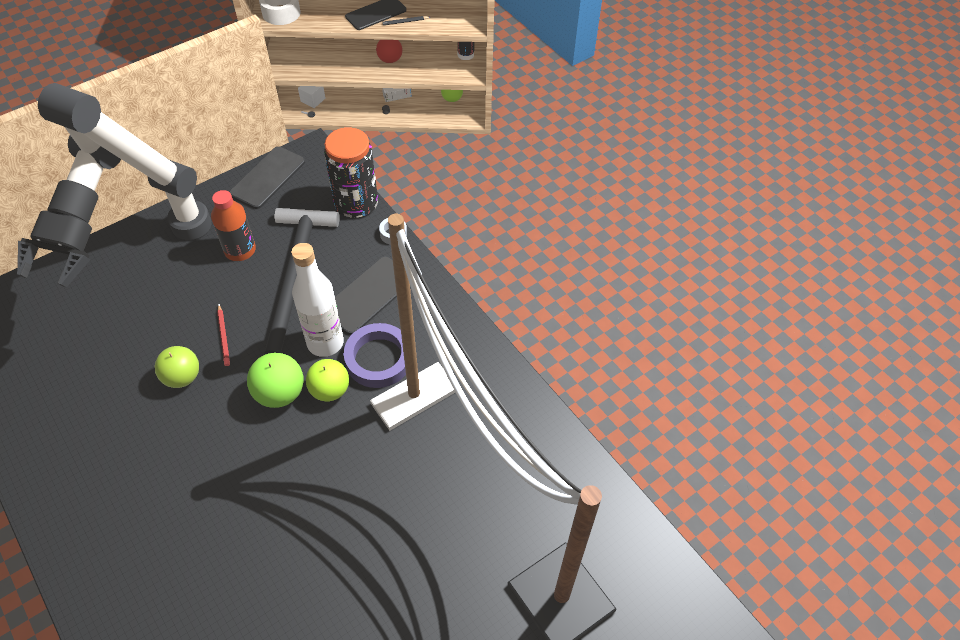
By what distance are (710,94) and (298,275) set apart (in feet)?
6.22

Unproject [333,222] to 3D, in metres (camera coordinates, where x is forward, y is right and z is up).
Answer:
(1.514, -0.259, 0.172)

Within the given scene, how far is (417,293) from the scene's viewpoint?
104.8 cm

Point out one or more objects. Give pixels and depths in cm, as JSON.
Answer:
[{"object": "pencil", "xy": [223, 336], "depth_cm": 138.6}, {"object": "phone", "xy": [267, 177], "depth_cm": 158.8}]

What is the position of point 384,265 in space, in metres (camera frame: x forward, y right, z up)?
(1.473, -0.164, 0.094)

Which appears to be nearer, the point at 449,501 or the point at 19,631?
the point at 449,501

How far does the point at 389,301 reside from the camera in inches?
56.39

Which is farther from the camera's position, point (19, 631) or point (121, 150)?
point (19, 631)

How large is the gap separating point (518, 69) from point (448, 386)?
1716 millimetres

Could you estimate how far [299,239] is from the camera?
1.48 metres

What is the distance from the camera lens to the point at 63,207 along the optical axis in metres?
1.23

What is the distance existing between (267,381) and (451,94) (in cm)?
156.9

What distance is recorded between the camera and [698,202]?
245.2 cm

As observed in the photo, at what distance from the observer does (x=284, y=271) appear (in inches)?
58.03

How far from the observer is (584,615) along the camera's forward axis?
113.4 cm

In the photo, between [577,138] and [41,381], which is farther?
[577,138]

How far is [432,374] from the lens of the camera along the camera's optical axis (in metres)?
1.34

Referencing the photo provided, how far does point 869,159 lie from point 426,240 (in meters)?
1.35
